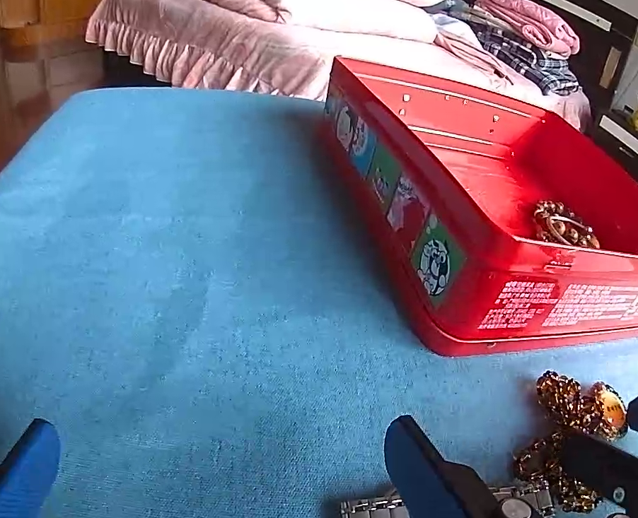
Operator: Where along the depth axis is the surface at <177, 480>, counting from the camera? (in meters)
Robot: Around 0.122 meters.
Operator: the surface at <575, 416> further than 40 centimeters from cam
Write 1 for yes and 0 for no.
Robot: 0
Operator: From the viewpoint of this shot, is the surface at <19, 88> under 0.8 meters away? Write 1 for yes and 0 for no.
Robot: 0
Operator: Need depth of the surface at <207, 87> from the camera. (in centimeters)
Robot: Around 109.6 centimeters.
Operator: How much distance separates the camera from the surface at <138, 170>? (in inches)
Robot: Around 10.1 inches.
